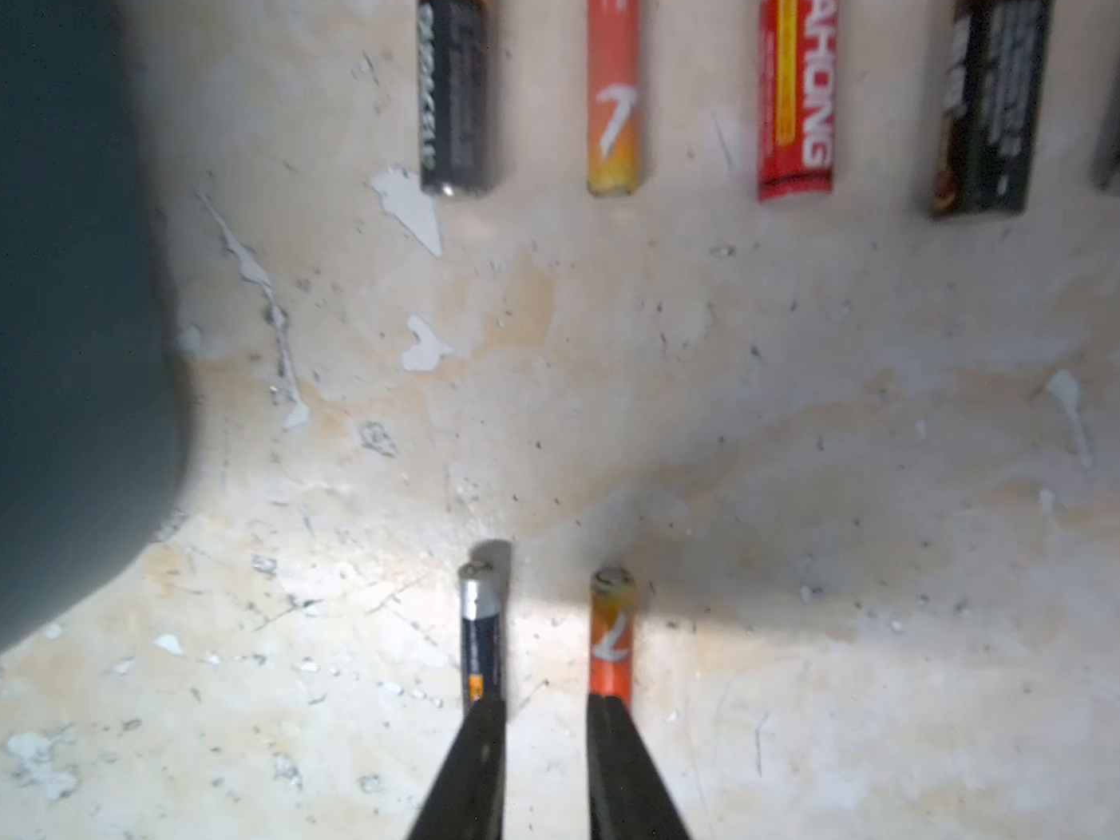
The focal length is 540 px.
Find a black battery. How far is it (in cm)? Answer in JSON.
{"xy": [450, 15], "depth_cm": 9.8}
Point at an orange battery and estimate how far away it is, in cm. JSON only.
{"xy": [610, 48], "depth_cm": 9.9}
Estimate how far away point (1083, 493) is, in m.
0.112
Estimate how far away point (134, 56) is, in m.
0.118
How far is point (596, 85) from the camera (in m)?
0.101
